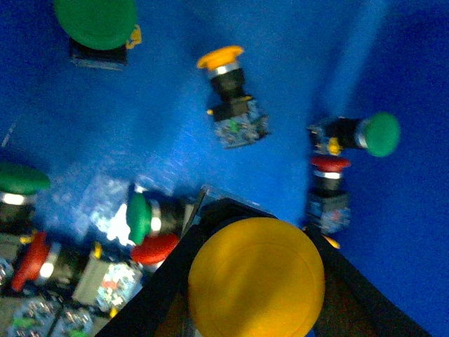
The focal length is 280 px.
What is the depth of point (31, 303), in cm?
17.1
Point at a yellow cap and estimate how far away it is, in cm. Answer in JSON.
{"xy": [256, 277], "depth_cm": 7.5}
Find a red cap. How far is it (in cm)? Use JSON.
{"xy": [325, 163], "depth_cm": 26.2}
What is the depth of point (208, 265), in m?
0.075
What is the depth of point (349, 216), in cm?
27.3
